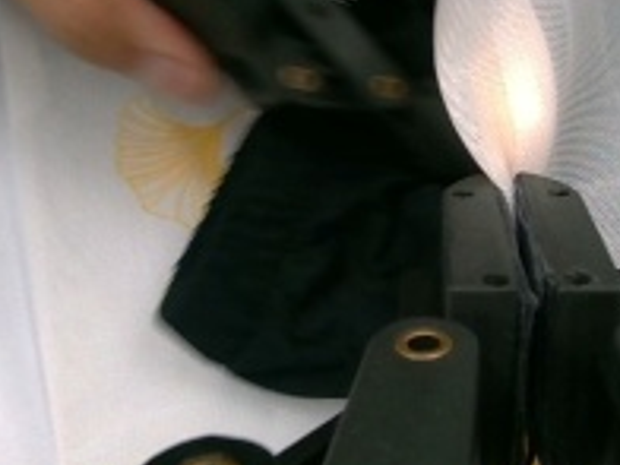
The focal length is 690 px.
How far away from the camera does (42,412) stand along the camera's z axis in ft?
0.609

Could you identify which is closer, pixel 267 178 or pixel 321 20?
pixel 321 20

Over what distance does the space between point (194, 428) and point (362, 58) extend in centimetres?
9.9

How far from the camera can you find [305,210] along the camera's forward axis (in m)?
0.204

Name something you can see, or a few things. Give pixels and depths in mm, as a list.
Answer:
- black cloth [302,264]: 196 mm

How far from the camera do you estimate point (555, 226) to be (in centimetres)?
8.5

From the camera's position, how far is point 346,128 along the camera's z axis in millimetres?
213

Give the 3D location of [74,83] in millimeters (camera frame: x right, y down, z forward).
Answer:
(-74, -48, 237)

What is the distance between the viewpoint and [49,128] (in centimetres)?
22.9

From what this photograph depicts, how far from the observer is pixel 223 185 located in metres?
0.212

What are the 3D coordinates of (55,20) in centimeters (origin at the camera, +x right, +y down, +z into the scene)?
(-5.1, -4.4, 15.1)

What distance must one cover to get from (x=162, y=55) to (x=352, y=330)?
0.082 metres

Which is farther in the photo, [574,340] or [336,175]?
[336,175]

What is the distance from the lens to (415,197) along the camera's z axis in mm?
195

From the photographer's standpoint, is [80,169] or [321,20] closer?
[321,20]

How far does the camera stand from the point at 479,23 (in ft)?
0.476

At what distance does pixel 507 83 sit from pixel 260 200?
0.087 m

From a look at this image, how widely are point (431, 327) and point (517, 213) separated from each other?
0.104 feet
